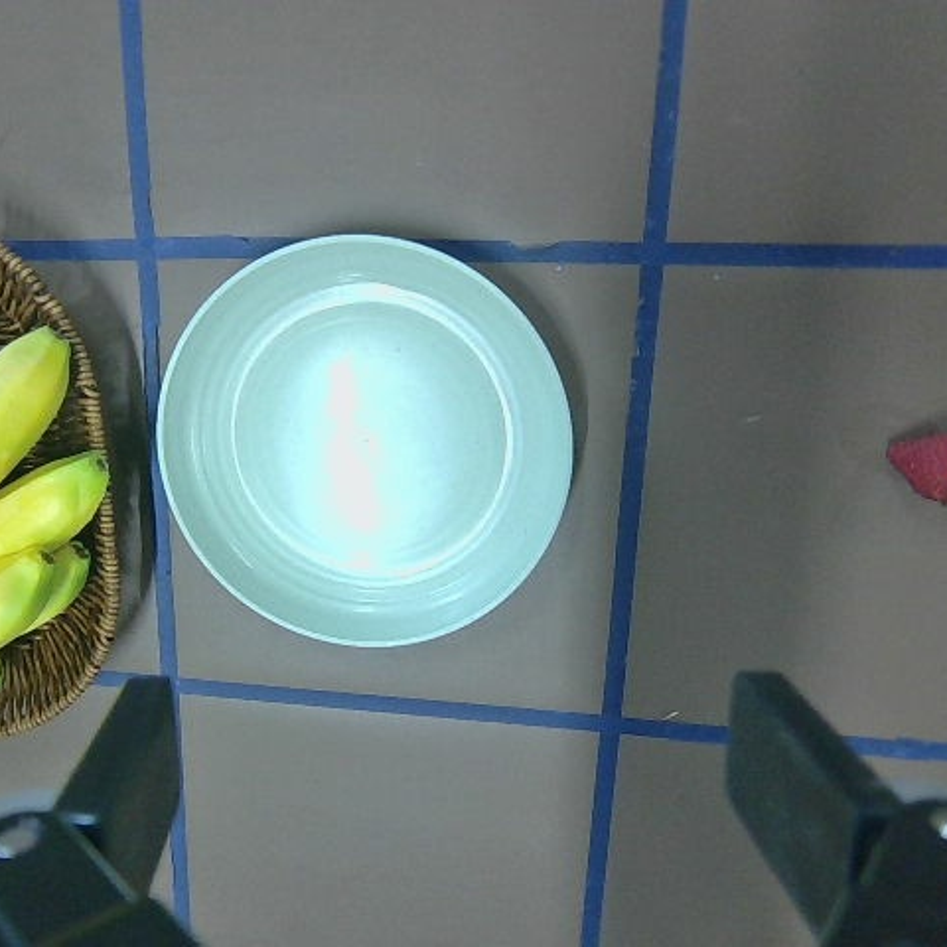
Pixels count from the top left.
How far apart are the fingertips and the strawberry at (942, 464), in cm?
roughly 32.6 centimeters
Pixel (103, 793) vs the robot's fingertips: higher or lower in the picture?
Pixel (103, 793) is lower in the picture.
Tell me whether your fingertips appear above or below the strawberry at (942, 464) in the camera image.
The fingertips appear below the strawberry at (942, 464) in the camera image.
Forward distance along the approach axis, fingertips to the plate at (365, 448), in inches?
11.6 inches in the pointing direction.
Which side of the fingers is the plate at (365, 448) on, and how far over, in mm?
Roughly 27 millimeters to the left.
